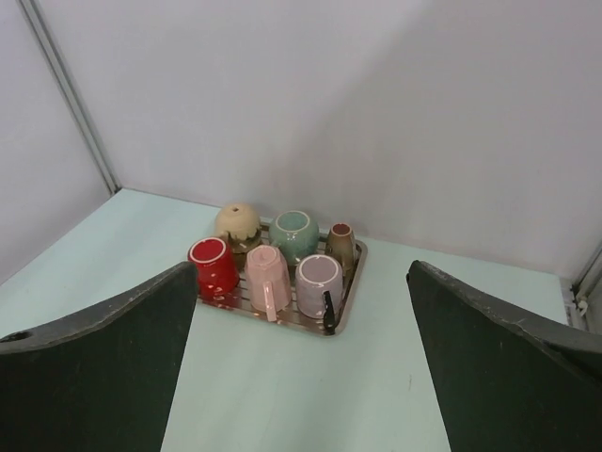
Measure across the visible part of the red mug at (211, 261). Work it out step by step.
Physical size: about 11.4 cm
Edges: (204, 238), (222, 294)
Apparent size = sqrt((222 - 204)^2 + (294 - 238)^2) = 59 px
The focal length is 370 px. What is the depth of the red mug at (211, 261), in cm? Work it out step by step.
Distance = focal length * physical size / apparent size = 370 * 11.4 / 59 = 71.5 cm
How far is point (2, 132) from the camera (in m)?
0.79
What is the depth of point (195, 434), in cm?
53.1
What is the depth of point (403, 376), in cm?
57.6
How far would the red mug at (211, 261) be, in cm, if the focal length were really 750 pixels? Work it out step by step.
Distance = focal length * physical size / apparent size = 750 * 11.4 / 59 = 144.9 cm
